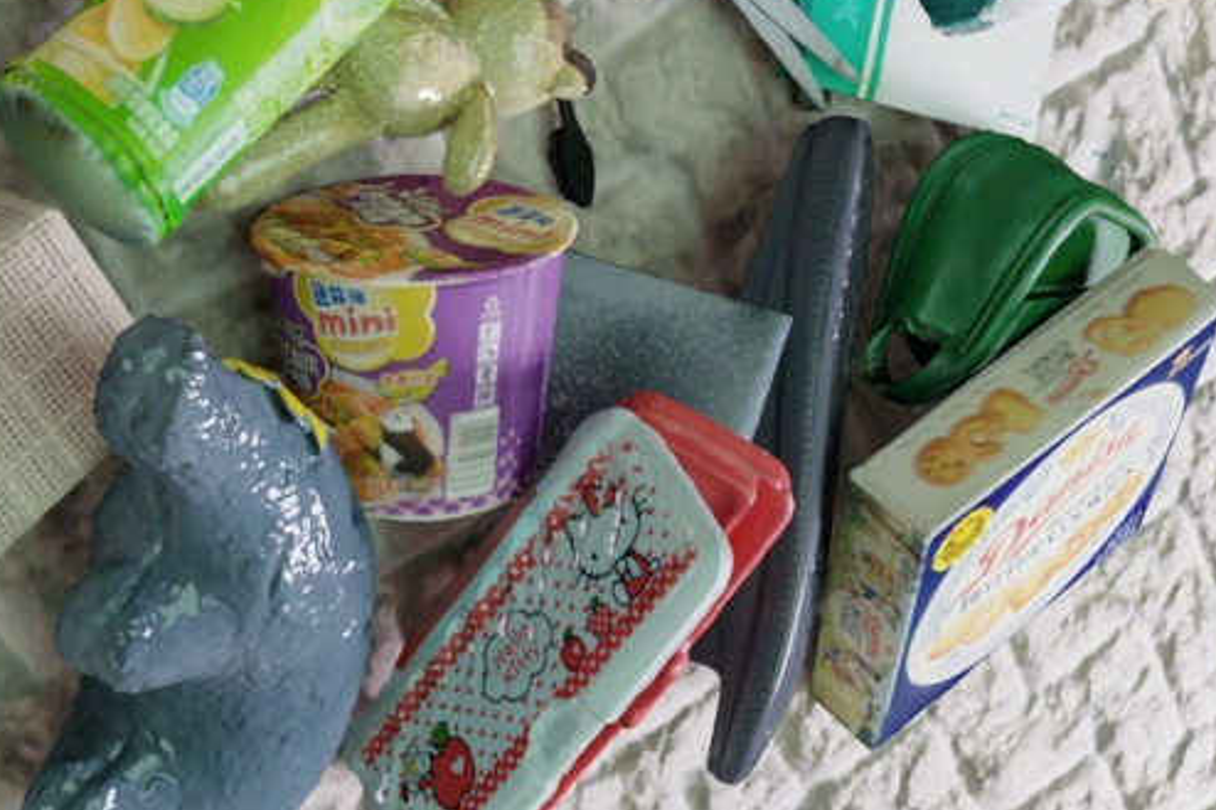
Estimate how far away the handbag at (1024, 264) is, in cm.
95.8
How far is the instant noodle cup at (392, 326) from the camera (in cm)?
79.7
